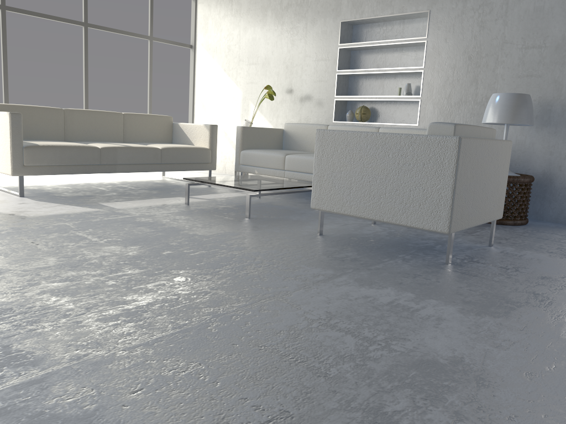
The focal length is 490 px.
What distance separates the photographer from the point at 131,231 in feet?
8.57

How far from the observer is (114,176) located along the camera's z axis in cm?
511

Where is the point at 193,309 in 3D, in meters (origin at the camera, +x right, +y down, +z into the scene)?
(-0.28, 0.31, 1.55)

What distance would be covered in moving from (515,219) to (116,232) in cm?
269

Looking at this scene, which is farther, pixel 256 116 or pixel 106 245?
pixel 256 116

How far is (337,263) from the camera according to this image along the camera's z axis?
87.0 inches

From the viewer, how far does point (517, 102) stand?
3415 millimetres

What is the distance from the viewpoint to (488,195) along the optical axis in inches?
99.6

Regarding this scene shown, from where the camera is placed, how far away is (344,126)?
464 centimetres

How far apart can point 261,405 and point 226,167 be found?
5.19 metres

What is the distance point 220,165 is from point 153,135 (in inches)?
54.1

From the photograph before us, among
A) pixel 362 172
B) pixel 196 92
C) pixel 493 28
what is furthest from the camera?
pixel 196 92

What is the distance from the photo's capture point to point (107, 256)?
2099 mm

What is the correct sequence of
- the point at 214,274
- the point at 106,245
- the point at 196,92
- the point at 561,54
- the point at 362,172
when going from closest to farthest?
the point at 214,274 → the point at 106,245 → the point at 362,172 → the point at 561,54 → the point at 196,92

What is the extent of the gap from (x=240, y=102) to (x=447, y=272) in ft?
13.7

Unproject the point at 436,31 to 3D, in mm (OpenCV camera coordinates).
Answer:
(1319, -1557, 4216)

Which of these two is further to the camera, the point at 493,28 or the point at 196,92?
the point at 196,92

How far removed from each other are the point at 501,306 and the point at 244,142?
11.0 feet

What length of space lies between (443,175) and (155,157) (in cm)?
276

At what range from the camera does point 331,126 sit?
15.5 feet

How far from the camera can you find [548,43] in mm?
3666

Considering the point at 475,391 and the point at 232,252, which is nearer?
the point at 475,391

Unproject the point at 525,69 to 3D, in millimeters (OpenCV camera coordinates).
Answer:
(1873, -1098, 3780)
